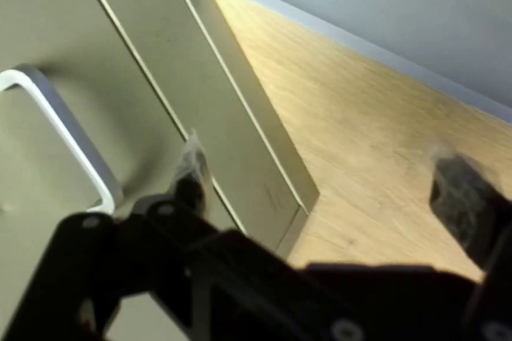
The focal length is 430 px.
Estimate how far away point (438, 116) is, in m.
0.366
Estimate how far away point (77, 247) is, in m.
0.098
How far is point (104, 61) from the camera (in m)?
0.290
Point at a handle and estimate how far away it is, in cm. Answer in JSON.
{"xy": [68, 134], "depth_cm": 22.5}
